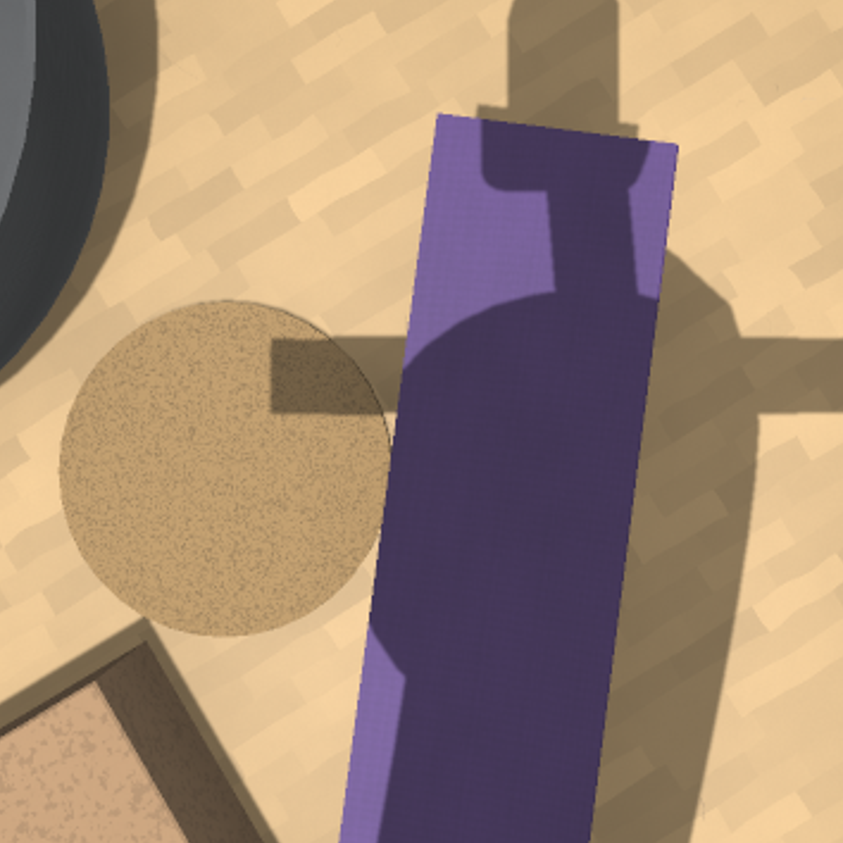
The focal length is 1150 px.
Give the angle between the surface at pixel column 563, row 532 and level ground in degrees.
0

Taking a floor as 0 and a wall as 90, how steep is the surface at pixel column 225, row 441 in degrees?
0

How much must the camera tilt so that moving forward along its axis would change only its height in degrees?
5

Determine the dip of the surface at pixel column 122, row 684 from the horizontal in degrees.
90

